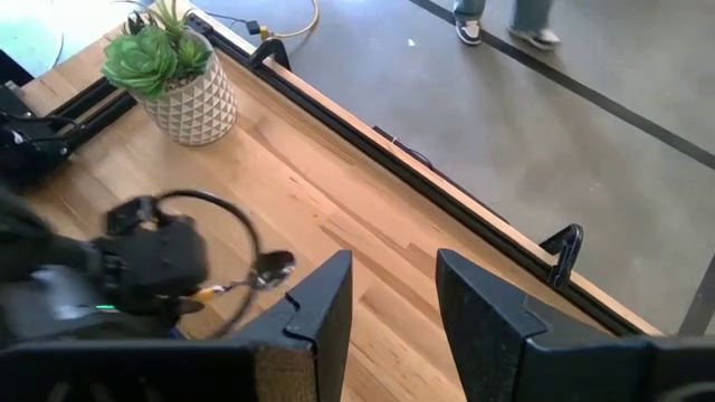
1. What is the depth value of the plant at 178,77?
About 49.4 cm
2. Between the point at 210,210 and the spoon at 268,268, which is nearer the lens?
The spoon at 268,268
3. From where this photo was taken, how far away is the point at 117,187?
About 57.0 cm
4. Which is closer to where the photo was taken from, the point at 244,44 or the point at 334,286?
The point at 334,286
5. Compared with the point at 79,243, is the point at 267,194 farther from the camera?
Yes
6. Find the depth of the point at 191,247.
About 29.6 cm
7. distance the plant at 178,77 and the spoon at 268,268
About 29.9 cm
8. distance the point at 267,194 and the point at 79,243
About 30.9 cm
